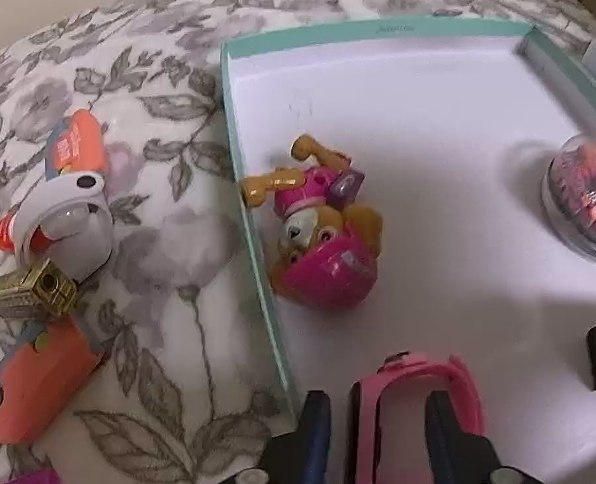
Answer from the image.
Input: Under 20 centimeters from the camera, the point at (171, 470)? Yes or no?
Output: yes
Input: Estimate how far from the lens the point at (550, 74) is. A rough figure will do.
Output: approx. 24 centimeters
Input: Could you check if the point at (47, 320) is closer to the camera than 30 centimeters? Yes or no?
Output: yes
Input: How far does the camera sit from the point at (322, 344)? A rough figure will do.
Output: approx. 16 centimeters
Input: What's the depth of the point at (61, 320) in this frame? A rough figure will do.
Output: approx. 15 centimeters
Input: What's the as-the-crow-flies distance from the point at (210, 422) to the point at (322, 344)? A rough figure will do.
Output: approx. 5 centimeters
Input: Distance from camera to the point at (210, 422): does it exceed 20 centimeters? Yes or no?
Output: no
